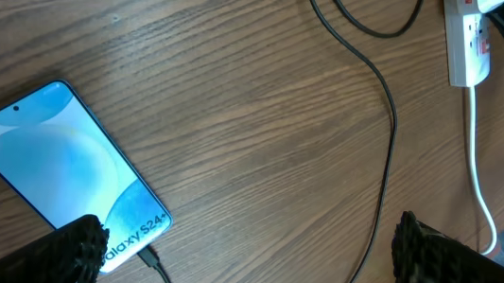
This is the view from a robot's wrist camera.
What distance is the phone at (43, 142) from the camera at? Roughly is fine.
Somewhere near 23 cm.
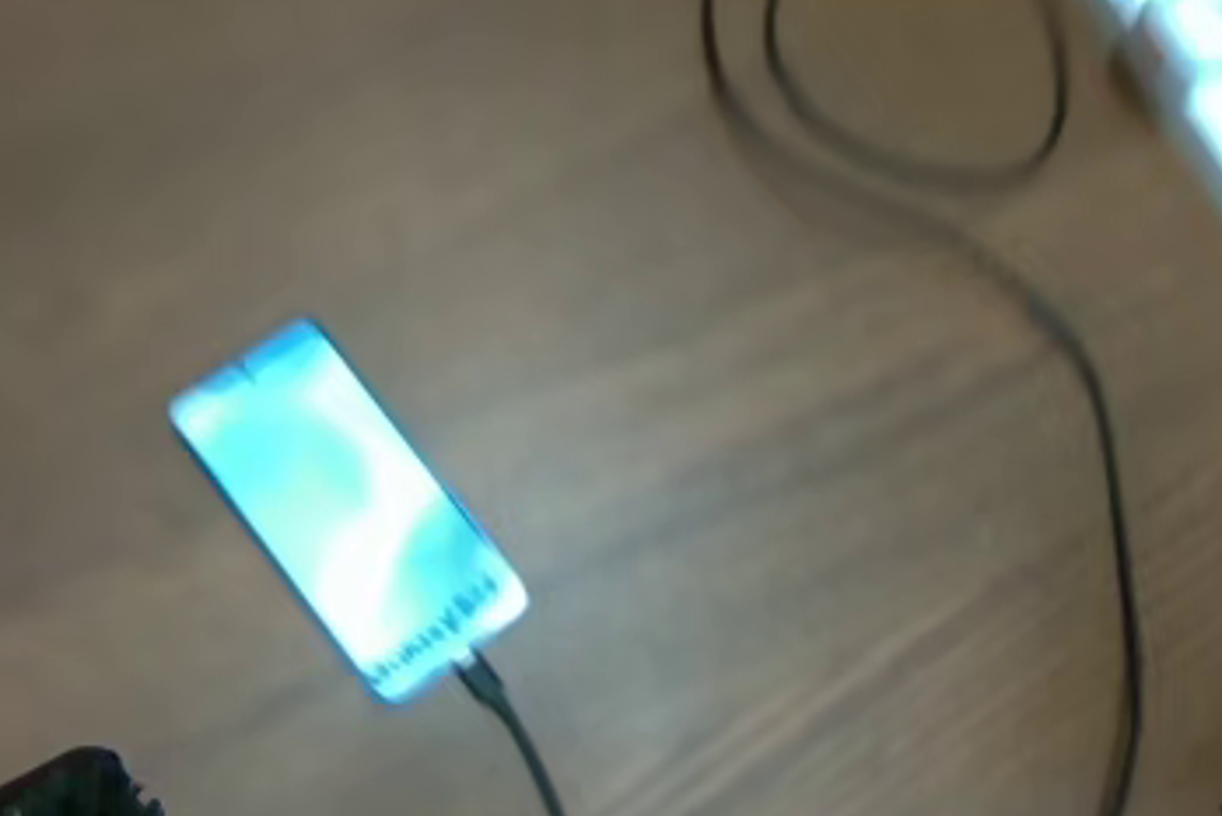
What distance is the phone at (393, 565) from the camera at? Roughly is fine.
Somewhere near 48 cm.
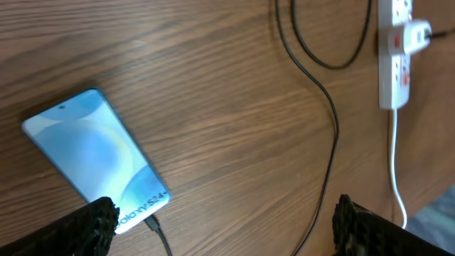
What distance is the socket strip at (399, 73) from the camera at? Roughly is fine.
Somewhere near 42 cm.
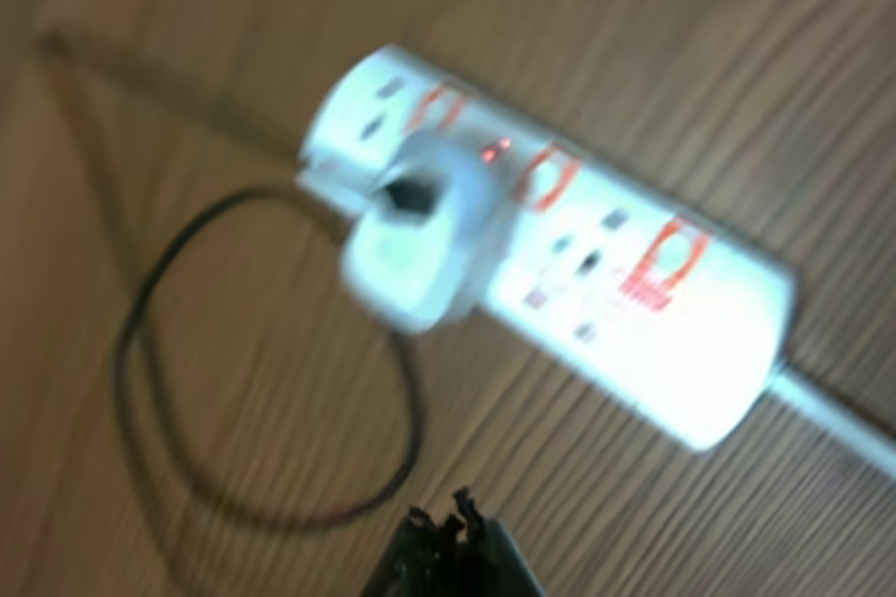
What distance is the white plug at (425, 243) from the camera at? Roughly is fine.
Somewhere near 25 cm.
